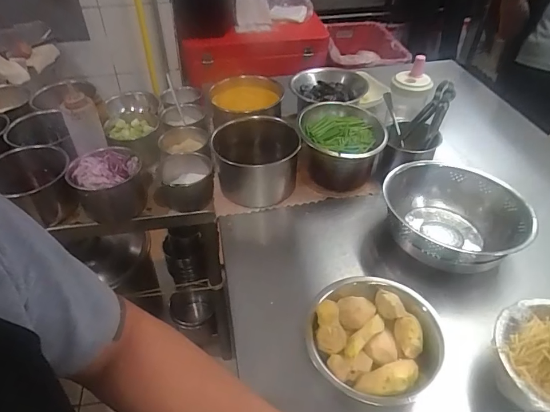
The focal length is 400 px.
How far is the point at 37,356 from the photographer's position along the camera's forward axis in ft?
0.825

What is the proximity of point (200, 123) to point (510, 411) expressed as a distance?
855mm

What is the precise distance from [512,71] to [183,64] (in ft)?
4.245

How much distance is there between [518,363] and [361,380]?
186 millimetres

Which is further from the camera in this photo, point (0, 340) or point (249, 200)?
point (249, 200)

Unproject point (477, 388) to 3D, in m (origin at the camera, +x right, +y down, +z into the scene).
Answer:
(0.259, 0.236, 0.534)

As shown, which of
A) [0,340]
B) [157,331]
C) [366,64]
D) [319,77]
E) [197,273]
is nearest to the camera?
[0,340]

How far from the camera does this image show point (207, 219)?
0.890m

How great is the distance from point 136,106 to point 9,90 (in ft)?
1.090

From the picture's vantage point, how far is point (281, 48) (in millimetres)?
1843

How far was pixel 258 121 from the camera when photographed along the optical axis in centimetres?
82.9

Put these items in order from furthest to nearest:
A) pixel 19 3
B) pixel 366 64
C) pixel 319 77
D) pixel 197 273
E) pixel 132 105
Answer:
1. pixel 366 64
2. pixel 19 3
3. pixel 197 273
4. pixel 132 105
5. pixel 319 77

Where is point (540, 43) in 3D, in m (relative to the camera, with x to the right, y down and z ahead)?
(0.754, -0.463, 1.192)

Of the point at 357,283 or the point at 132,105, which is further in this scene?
the point at 132,105

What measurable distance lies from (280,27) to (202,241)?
43.81 inches

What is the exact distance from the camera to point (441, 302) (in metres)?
0.728

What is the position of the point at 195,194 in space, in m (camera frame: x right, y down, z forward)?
(-0.174, -0.024, 0.870)

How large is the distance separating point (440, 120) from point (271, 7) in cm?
147.4

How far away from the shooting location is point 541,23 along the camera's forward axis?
1.180 meters

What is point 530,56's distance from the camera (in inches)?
48.62

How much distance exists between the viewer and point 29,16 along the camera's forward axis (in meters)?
1.580

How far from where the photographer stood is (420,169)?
2.490 feet

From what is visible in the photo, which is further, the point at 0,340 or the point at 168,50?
the point at 168,50
